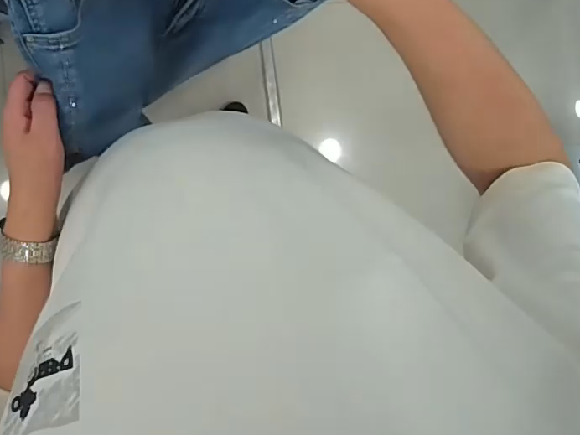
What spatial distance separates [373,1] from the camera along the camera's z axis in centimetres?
35.9

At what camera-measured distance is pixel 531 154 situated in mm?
386

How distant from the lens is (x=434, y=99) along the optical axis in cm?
39.8

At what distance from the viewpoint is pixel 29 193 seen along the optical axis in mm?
420

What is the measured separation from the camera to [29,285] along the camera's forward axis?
43.0cm

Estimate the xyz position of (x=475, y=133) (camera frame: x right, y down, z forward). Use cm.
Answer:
(15.3, -6.0, 39.4)

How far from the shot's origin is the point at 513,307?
27.1 centimetres

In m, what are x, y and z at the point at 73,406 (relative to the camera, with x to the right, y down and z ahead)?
(-0.107, 0.106, 0.245)

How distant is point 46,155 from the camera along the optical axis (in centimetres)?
41.6

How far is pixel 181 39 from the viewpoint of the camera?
526 millimetres

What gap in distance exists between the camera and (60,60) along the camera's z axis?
0.397 meters
